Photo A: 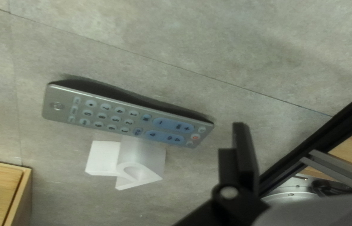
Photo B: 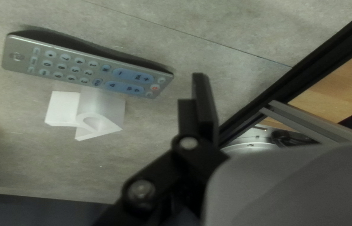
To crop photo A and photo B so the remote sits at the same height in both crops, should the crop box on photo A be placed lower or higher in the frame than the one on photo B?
lower
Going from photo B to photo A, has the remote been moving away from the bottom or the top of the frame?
the top
